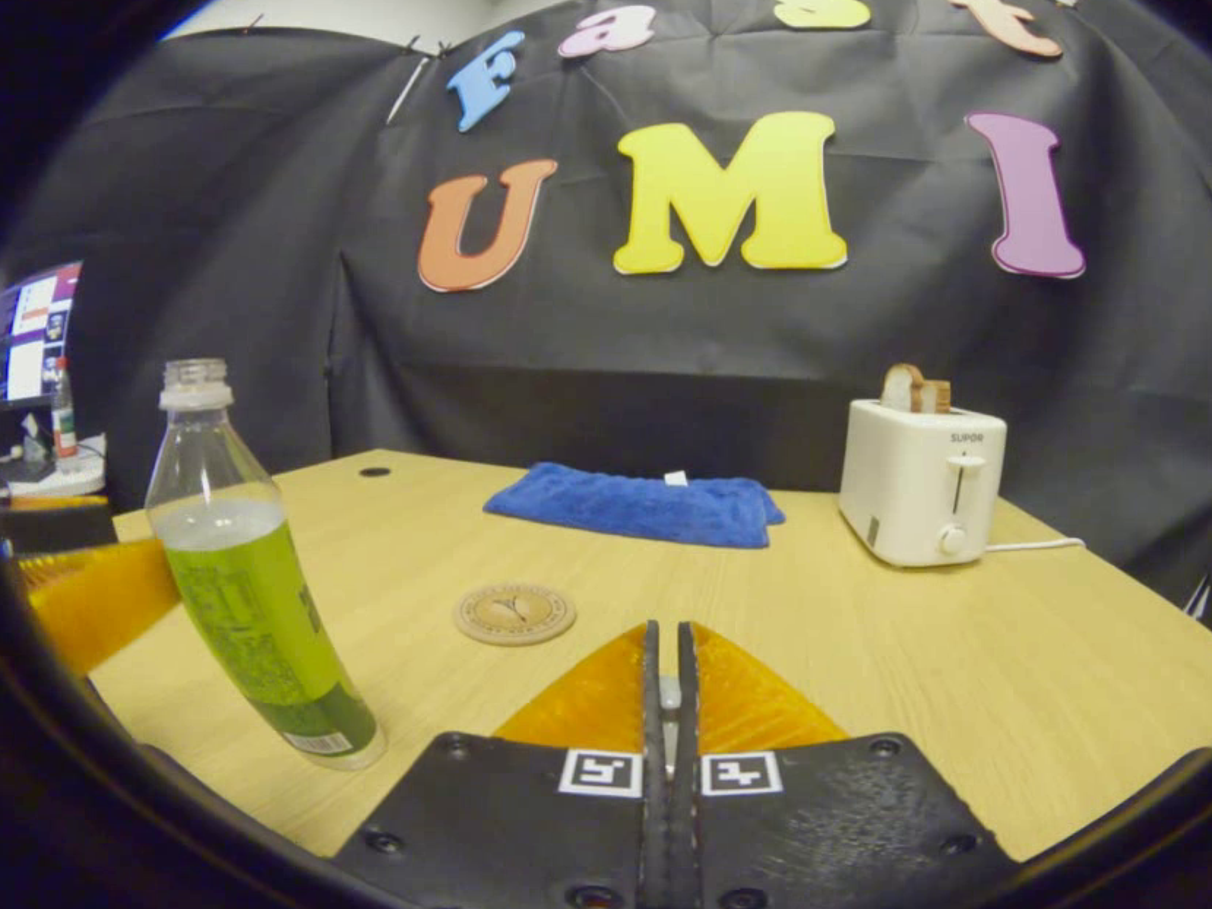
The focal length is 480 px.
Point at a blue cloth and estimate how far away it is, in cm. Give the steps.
Pixel: (718, 510)
Edge pixels: (498, 493), (783, 516)
Apparent size = √((783 − 498)² + (516 − 493)²) = 286 px
Real size ≈ 36.1 cm
Distance = focal length × real size ÷ apparent size = 480 × 36.1 ÷ 286 = 60.6 cm
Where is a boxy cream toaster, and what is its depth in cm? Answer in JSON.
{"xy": [920, 485], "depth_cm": 40.5}
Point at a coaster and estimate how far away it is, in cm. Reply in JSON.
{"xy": [510, 613], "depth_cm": 32.5}
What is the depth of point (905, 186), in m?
0.535
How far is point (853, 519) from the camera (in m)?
0.532
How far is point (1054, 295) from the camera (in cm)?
48.2
